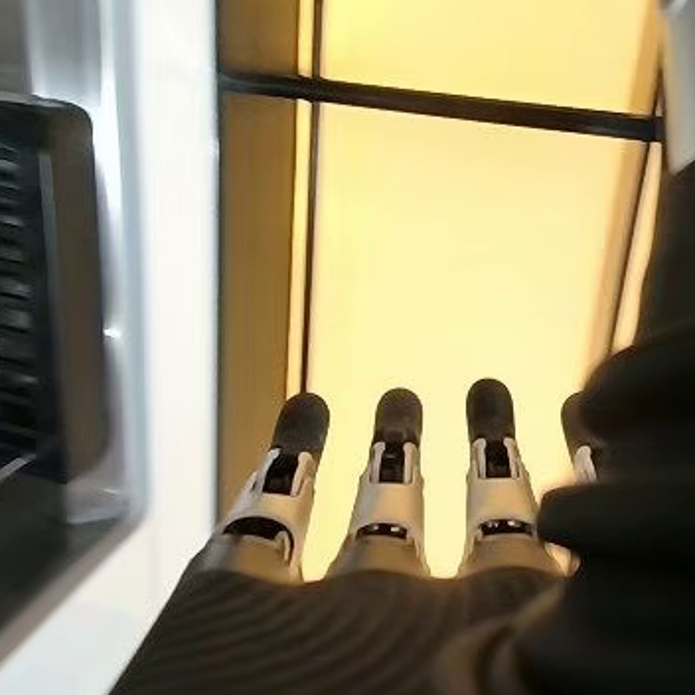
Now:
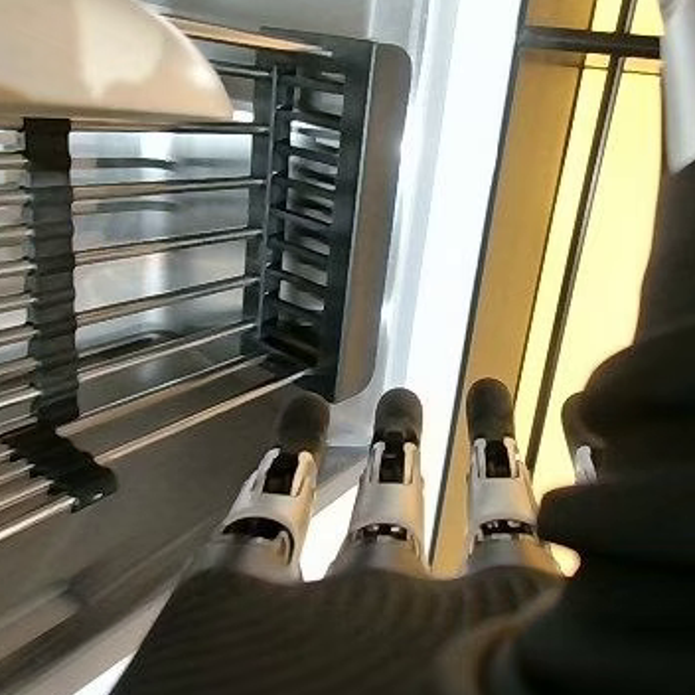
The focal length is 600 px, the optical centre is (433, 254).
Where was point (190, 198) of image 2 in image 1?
out of view
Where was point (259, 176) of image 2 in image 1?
out of view
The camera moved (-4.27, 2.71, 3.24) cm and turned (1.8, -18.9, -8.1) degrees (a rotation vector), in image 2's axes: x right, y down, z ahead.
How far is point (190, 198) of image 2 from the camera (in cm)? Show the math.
Same point in image 1: out of view, so can't triangulate
Estimated depth ≈ 32.2 cm
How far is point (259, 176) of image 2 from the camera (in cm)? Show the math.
Same point in image 1: out of view, so can't triangulate
Estimated depth ≈ 33.1 cm
